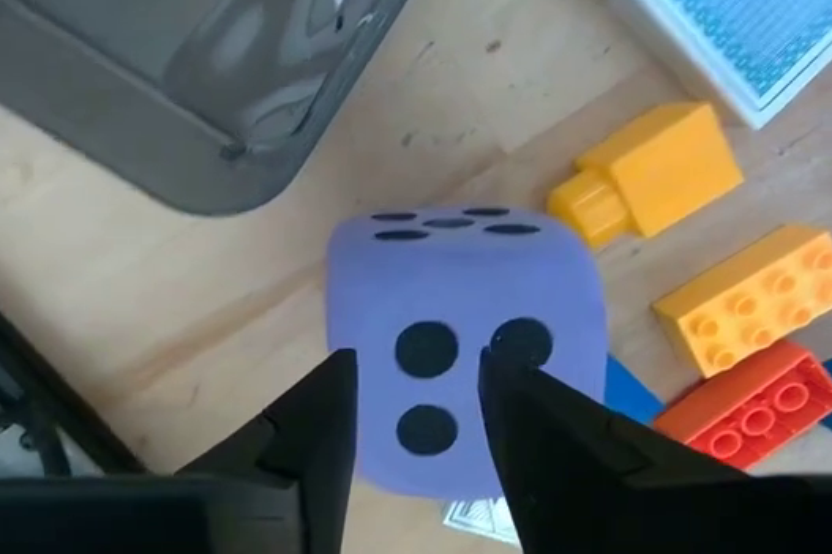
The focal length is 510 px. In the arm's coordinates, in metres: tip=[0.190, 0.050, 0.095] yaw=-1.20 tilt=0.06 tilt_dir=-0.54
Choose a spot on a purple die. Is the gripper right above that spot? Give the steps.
Purple die: at (466, 341)
Spot straight below the gripper: (403, 325)
Error right in the picture ≈ 0.017 m
Error up in the picture ≈ -0.004 m
Picture right, in the arm's axes = (cos(yaw), sin(yaw)) = (cos(-1.20), sin(-1.20)) = (0.362, -0.932)
Picture up, in the arm's axes = (-sin(yaw), cos(yaw)) = (0.932, 0.362)
Move = error right · picture right + error up · picture up = 0.017 · (0.362, -0.932) + (-0.004) · (0.932, 0.362) = (0.002, -0.017) m
New position = tip + move = (0.190, 0.050) + (0.002, -0.017) = (0.192, 0.033) m
Distance to move = √(0.002² + (-0.017)²) = 0.017 m
Lined up (within 0.02 m)? 0.017 < 0.02, so yes
